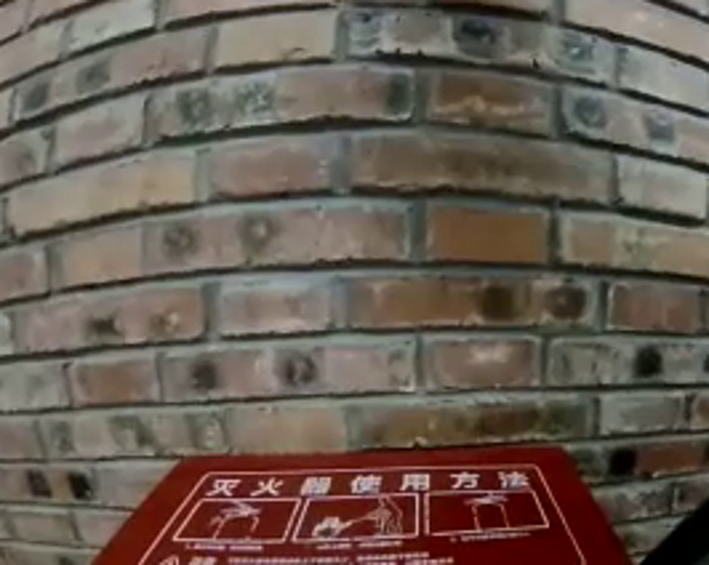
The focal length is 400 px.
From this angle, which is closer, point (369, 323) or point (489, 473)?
point (489, 473)

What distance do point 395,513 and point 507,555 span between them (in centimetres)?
8.6

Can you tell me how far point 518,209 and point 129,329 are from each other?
37.9 centimetres

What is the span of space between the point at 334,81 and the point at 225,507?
0.359 m

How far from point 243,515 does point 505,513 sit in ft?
0.624

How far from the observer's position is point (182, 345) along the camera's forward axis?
393 millimetres

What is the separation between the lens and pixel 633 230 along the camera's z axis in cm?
33.6

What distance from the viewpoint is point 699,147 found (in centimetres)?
32.6

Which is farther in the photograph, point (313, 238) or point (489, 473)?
point (313, 238)

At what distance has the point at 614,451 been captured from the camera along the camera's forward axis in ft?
1.109

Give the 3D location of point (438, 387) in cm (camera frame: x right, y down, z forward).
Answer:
(7.5, 9.6, 36.2)

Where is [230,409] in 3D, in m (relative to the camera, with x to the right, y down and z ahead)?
(-0.124, 0.115, 0.389)

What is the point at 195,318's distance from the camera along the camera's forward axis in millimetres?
390

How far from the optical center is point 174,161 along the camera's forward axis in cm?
39.0

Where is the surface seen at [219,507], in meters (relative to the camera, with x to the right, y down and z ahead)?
(-0.111, 0.160, 0.280)

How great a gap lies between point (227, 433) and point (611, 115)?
0.478m

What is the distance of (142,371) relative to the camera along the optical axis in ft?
1.311

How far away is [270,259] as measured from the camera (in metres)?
0.379

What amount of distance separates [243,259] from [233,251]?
0.012 meters

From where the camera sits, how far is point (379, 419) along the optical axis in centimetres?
37.0
